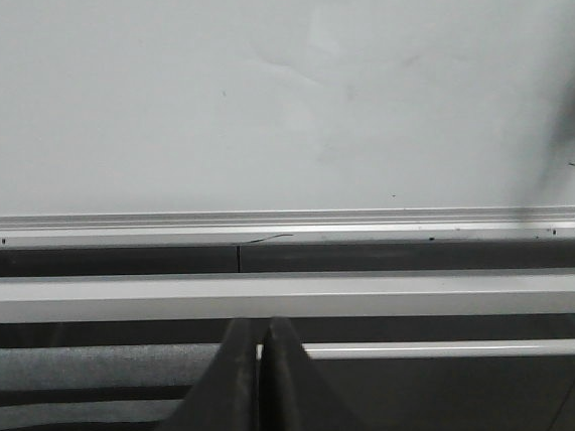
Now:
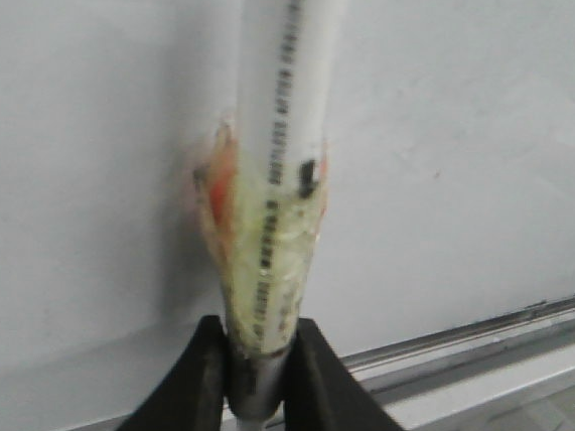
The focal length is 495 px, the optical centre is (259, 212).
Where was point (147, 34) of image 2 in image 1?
out of view
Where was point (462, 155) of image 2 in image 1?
out of view
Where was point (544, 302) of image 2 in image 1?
out of view
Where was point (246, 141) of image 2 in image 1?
out of view
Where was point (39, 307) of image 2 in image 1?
[498, 128]
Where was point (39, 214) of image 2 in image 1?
[516, 79]
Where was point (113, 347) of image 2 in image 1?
[520, 160]
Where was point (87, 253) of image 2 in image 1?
[528, 101]
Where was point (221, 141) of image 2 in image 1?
out of view
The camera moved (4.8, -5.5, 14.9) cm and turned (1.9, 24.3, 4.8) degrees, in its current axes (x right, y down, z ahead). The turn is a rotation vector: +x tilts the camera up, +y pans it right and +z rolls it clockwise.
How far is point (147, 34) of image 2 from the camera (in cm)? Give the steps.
In image 1: out of view, so can't triangulate
Estimated depth: about 8.3 cm
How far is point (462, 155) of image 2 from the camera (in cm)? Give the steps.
In image 1: out of view, so can't triangulate
Estimated depth: about 13.6 cm
